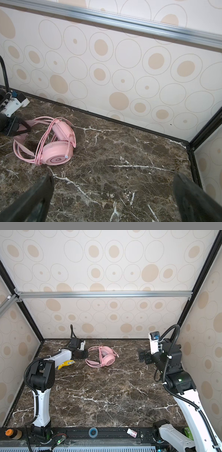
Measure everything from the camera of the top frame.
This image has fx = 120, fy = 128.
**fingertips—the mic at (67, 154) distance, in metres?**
0.361 metres

